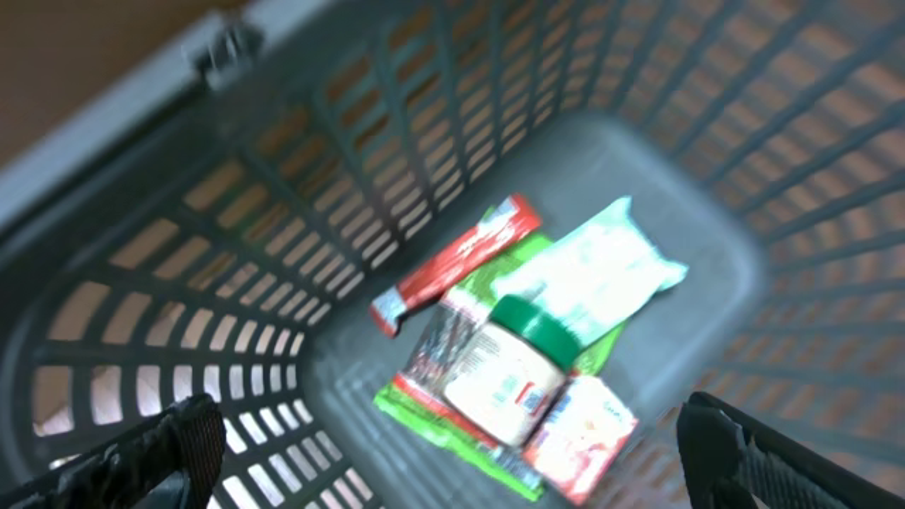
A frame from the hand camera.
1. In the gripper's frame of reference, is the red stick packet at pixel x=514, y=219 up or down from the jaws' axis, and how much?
6.3 centimetres down.
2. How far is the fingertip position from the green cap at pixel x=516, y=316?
20.7 centimetres.
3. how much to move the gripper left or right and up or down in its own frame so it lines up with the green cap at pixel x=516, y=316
4.1 centimetres right and 9.4 centimetres down.
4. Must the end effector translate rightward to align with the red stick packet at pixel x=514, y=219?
Yes.
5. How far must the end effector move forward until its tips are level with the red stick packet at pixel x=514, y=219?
27.0 centimetres.
